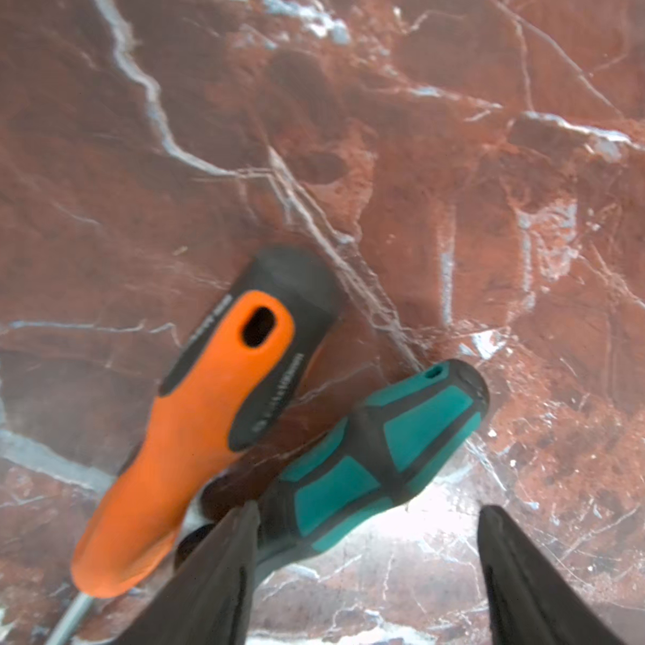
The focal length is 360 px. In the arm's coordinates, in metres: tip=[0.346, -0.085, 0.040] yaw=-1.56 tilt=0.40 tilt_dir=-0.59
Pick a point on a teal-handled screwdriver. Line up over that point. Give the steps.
Teal-handled screwdriver: at (387, 449)
Going straight down, the gripper lands at: (365, 523)
Offset right in the picture ≈ 0.006 m
Offset up in the picture ≈ 0.019 m
Picture right, in the arm's axes = (cos(yaw), sin(yaw)) = (cos(-1.56), sin(-1.56)) = (0.011, -1.000)
Picture up, in the arm's axes = (-sin(yaw), cos(yaw)) = (1.000, 0.011)
Move = offset right × picture right + offset up × picture up = 0.006 × (0.011, -1.000) + 0.019 × (1.000, 0.011) = (0.019, -0.006) m
Target = tip + move = (0.346, -0.085) + (0.019, -0.006) = (0.365, -0.091) m
Length of the move = √(0.019² + (-0.006)²) = 0.01992 m
Lined up already (within 0.02 m)? 0.01992 < 0.02, so yes
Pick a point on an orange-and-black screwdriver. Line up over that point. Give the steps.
Orange-and-black screwdriver: at (234, 377)
Going straight down, the gripper lands at: (365, 523)
Offset right in the picture ≈ -0.031 m
Offset up in the picture ≈ 0.040 m
Picture right, in the arm's axes = (cos(yaw), sin(yaw)) = (cos(-1.56), sin(-1.56)) = (0.011, -1.000)
Picture up, in the arm's axes = (-sin(yaw), cos(yaw)) = (1.000, 0.011)
Move = offset right × picture right + offset up × picture up = -0.031 × (0.011, -1.000) + 0.040 × (1.000, 0.011) = (0.040, 0.031) m
Target = tip + move = (0.346, -0.085) + (0.040, 0.031) = (0.386, -0.054) m
Length of the move = √(0.040² + 0.031²) = 0.051 m
Lined up already (within 0.02 m)? 0.051 ≥ 0.02, so no
